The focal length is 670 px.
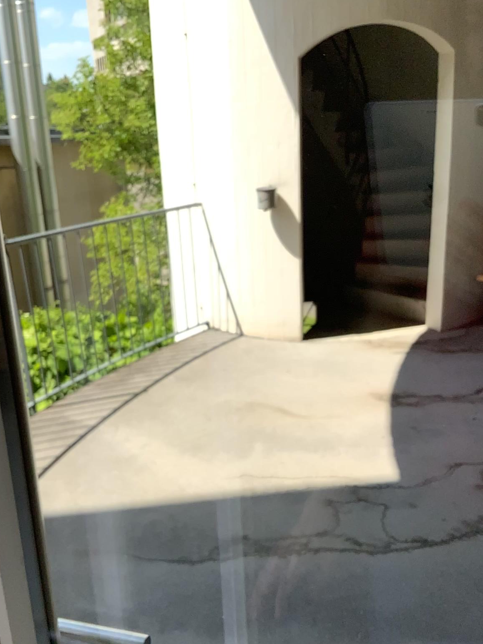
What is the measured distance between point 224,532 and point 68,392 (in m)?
0.58

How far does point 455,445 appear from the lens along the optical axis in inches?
43.6

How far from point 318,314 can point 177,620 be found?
3.58ft

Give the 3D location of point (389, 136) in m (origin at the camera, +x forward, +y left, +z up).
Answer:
(0.90, -0.20, 0.25)

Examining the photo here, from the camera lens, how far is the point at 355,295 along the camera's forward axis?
3.99 feet

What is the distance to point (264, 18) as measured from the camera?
204 centimetres

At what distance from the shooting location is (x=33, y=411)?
4.73ft

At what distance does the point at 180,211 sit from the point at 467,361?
0.52 metres

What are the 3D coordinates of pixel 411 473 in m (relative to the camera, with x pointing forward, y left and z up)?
(1.11, -0.28, -0.25)

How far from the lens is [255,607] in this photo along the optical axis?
2.11m

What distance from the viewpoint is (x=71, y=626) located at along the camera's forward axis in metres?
1.47

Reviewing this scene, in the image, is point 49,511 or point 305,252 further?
point 305,252

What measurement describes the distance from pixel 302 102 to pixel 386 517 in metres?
1.49

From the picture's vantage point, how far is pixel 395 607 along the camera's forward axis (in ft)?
4.36

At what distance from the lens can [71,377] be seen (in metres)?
1.44

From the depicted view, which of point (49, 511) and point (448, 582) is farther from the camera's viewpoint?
point (49, 511)

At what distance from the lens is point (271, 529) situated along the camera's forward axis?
79.0 inches

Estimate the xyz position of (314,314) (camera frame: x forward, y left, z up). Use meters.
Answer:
(2.30, -0.25, 0.03)

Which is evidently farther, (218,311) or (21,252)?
(21,252)

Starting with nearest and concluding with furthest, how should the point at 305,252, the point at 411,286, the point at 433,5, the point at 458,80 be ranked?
the point at 458,80 < the point at 411,286 < the point at 433,5 < the point at 305,252

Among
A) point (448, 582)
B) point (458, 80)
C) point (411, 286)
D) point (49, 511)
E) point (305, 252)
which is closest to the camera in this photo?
point (458, 80)

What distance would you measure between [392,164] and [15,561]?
0.67 m

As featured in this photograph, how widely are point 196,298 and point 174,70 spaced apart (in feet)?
1.13
